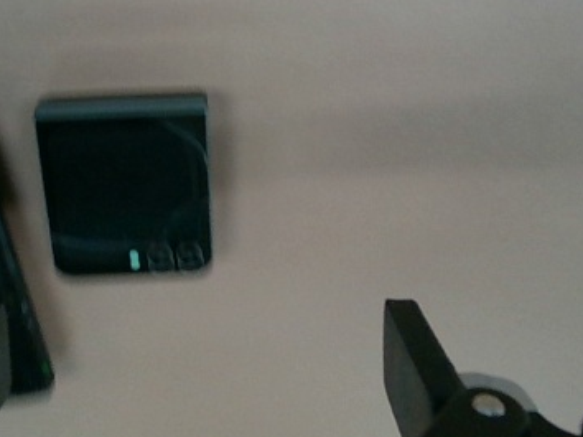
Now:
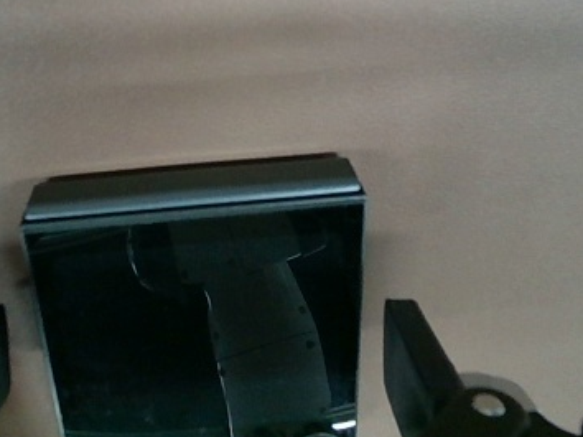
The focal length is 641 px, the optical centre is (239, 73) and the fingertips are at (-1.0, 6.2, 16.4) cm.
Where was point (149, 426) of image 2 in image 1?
[97, 234]
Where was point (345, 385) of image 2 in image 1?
[203, 218]
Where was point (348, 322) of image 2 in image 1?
[202, 179]
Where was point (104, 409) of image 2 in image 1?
[73, 223]
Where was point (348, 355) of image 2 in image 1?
[200, 198]
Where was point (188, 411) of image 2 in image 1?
[119, 227]
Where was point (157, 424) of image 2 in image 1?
[102, 233]
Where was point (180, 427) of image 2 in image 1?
[114, 236]
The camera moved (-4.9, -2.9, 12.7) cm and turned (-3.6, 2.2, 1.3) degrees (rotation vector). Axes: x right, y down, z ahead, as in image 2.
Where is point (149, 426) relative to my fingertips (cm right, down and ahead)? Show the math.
In image 1: (97, 234)
Lens distortion: small
With the camera's turn undone = (97, 234) rotated by (3.6, -2.2, -1.3) degrees = (76, 196)
Parallax in y = 196 - 426 = -230 px
Pixels from centre = 196 - 73 = 123 px
Depth = (focal length * move down - pixels from centre * move ahead) / parallax = (641 * (-2.9) - 123 * 12.7) / (-230) = (-1858.9 - 1562.1) / (-230) = -3421 / (-230) = 14.9 cm
Right of the camera = (x - centre x) * depth / focal length = (149 - 239) * 14.9 / 641 = -2.1 cm
Down from the camera = (y - centre y) * depth / focal length = (426 - 73) * 14.9 / 641 = 8.2 cm
Offset = (right, down, depth) - fingertips = (-2.1, 8.2, 14.9) - (-1.0, 6.2, 16.4) = (-1.1, 2.0, -1.5) cm
Between the fingers? no
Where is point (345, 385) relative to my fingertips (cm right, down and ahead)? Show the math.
In image 1: (203, 218)
Lens distortion: small
With the camera's turn undone = (203, 218) rotated by (3.6, -2.2, -1.3) degrees = (182, 178)
Parallax in y = 178 - 385 = -207 px
Pixels from centre = 178 - 73 = 105 px
Depth = (focal length * move down - pixels from centre * move ahead) / parallax = (641 * (-2.9) - 105 * 12.7) / (-207) = (-1858.9 - 1333.5) / (-207) = -3192.4 / (-207) = 15.4 cm
Right of the camera = (x - centre x) * depth / focal length = (345 - 239) * 15.4 / 641 = 2.5 cm
Down from the camera = (y - centre y) * depth / focal length = (385 - 73) * 15.4 / 641 = 7.5 cm
Offset = (right, down, depth) - fingertips = (2.5, 7.5, 15.4) - (-1.0, 6.2, 16.4) = (3.5, 1.3, -1.0) cm
Between the fingers? maybe
